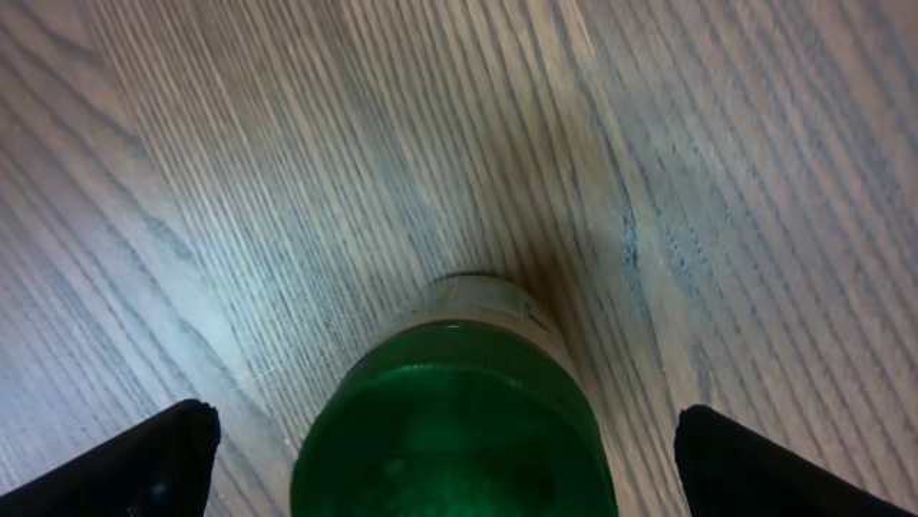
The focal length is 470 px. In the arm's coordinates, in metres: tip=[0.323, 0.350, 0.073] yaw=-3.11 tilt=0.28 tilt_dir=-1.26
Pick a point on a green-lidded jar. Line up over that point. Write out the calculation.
Green-lidded jar: pixel (453, 432)
Spot straight below the gripper: (453, 427)
Error right in the image ≈ 0.001 m
Error up in the image ≈ 0.004 m
Image right, in the arm's axes = (cos(yaw), sin(yaw)) = (cos(-3.11), sin(-3.11)) = (-1.000, -0.032)
Image up, in the arm's axes = (-sin(yaw), cos(yaw)) = (0.032, -1.000)
Move = error right × image right + error up × image up = 0.001 × (-1.000, -0.032) + 0.004 × (0.032, -1.000) = (-0.001, -0.004) m
Target = tip + move = (0.323, 0.350) + (-0.001, -0.004) = (0.322, 0.346) m
Distance to move = √((-0.001)² + (-0.004)²) = 0.004 m
Lined up before moving (within 0.02 m)? 0.004 < 0.02, so yes
